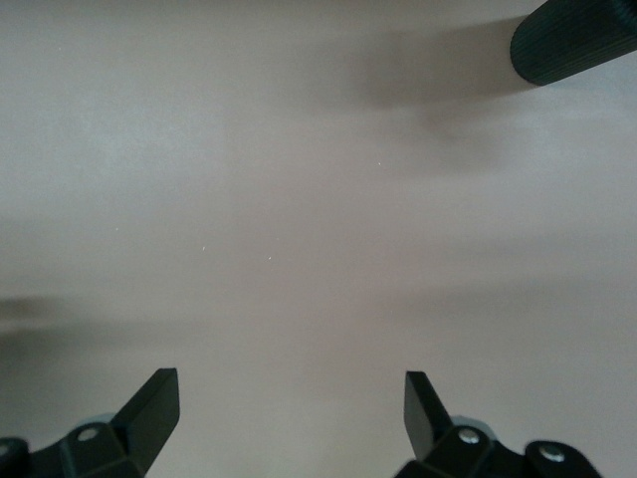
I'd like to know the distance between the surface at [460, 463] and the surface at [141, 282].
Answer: 22.3in
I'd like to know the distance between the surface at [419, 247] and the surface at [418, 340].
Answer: 5.7in
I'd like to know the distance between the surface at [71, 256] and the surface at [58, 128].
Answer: 7.2in
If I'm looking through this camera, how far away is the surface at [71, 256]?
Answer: 22.4in
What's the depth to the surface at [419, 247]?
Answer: 22.2in
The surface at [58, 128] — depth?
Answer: 21.2in
